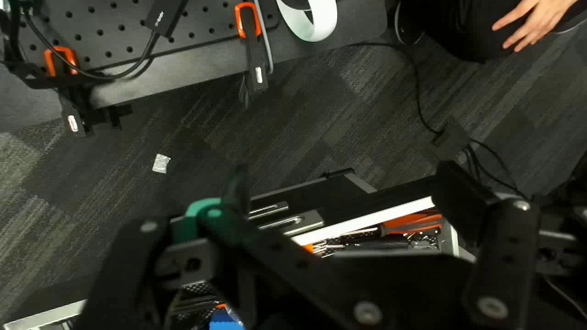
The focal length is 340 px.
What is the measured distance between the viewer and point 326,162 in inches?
55.87

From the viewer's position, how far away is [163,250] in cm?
9.7

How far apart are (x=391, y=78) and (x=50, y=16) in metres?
1.221

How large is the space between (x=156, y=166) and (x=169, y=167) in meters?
0.051

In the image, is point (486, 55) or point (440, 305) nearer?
point (440, 305)

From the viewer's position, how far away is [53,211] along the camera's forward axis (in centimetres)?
127.6

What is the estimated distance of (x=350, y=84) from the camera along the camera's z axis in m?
1.379

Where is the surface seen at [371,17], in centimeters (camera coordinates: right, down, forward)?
(12.3, -23.4, 52.9)

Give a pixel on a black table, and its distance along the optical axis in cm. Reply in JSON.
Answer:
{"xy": [192, 78], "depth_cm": 49.4}

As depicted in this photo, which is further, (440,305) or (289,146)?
(289,146)

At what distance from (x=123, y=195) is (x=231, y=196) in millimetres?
1341

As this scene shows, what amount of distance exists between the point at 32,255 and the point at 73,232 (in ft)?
0.577

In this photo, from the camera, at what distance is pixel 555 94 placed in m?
1.590

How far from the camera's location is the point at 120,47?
455mm

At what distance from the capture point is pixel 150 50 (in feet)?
1.514

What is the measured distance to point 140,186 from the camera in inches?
51.41

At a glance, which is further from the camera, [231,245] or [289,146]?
[289,146]

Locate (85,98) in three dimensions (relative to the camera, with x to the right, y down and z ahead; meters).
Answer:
(-0.288, -0.095, 0.468)
